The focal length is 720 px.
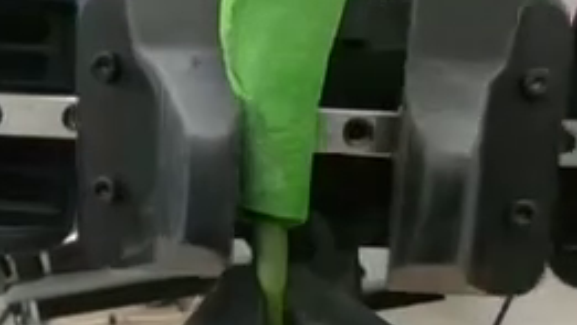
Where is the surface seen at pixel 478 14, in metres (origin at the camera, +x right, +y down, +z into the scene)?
(0.034, -0.027, 0.134)

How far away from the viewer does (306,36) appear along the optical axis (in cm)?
10.1

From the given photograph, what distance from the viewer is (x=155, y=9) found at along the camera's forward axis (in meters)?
0.123

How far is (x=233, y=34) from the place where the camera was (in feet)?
0.330

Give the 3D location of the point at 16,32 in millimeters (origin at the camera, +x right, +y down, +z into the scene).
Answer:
(-60, -29, 152)

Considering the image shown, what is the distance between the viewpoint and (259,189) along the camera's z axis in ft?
0.332

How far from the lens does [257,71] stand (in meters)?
0.101

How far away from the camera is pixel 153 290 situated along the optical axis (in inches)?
45.77

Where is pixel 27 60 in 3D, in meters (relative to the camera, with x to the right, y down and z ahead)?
(-0.057, -0.022, 0.152)

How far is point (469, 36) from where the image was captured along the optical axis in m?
0.132

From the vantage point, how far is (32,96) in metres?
0.148

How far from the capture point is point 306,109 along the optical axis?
0.335ft
